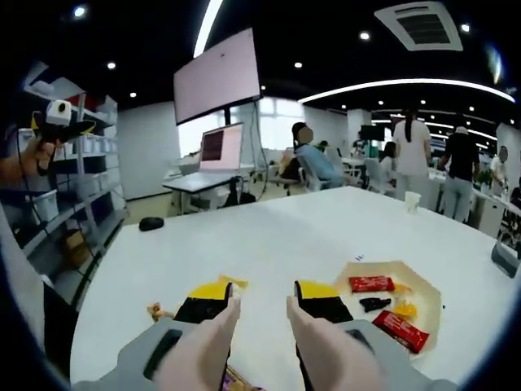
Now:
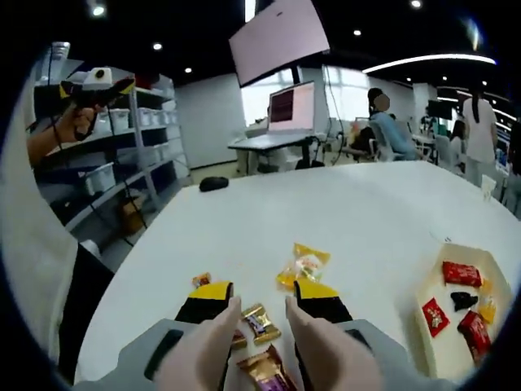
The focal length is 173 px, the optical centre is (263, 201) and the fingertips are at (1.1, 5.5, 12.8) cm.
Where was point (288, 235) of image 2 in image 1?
[215, 268]
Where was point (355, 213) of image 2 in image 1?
[272, 245]
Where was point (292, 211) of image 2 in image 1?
[219, 248]
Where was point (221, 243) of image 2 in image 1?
[163, 278]
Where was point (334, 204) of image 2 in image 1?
[255, 240]
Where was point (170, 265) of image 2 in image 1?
[126, 298]
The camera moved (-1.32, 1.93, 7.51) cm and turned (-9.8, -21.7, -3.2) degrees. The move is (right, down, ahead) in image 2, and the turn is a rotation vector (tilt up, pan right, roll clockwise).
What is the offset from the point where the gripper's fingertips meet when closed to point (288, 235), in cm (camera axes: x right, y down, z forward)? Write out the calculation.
Same point in image 1: (215, 268)
Lens distortion: small
With the camera's turn undone = (215, 268) rotated by (9.8, 21.7, 3.2) degrees = (280, 233)
Parallax in x = 280 - 288 = -8 px, too small to triangulate
Depth ≈ 27.1 cm
Right of the camera ≈ 4.0 cm
Down from the camera ≈ 5.5 cm
Offset = (right, down, depth) - fingertips = (4.0, 5.5, 27.1) - (1.1, 5.5, 12.8) = (2.9, 0.0, 14.3) cm
Between the fingers? no
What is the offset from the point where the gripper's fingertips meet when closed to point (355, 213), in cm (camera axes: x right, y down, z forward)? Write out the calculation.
Same point in image 1: (272, 245)
Lens distortion: too large to triangulate
Depth ≈ 29.8 cm
Right of the camera ≈ 17.7 cm
Down from the camera ≈ 2.2 cm
Offset = (right, down, depth) - fingertips = (17.7, 2.2, 29.8) - (1.1, 5.5, 12.8) = (16.6, -3.3, 17.0) cm
Between the fingers? no
